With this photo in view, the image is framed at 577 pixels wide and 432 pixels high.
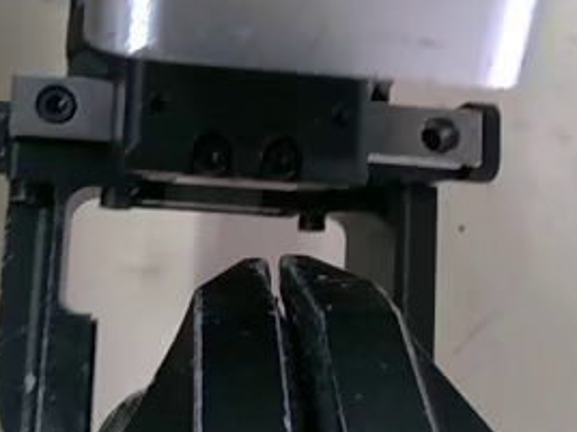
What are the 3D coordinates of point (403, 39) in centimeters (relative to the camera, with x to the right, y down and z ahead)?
(1.0, -1.6, 7.9)

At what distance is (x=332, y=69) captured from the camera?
0.261 feet

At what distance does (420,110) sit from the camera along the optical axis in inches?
5.16

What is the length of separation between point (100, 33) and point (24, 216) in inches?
2.05

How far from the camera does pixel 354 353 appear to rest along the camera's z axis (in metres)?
0.07

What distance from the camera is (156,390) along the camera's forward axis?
70 mm

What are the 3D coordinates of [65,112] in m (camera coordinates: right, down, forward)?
(-0.032, -0.015, 0.117)

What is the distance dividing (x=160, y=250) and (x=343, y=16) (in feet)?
0.42

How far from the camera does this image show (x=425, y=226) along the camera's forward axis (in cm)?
13.9

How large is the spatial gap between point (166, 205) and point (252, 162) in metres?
0.04

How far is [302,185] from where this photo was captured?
4.60 inches

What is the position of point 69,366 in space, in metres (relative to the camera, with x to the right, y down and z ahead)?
(-0.033, 0.022, 0.121)

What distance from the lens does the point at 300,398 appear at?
0.235ft

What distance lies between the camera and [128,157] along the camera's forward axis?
10.9 cm

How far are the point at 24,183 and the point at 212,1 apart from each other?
0.06 meters

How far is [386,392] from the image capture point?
68 mm
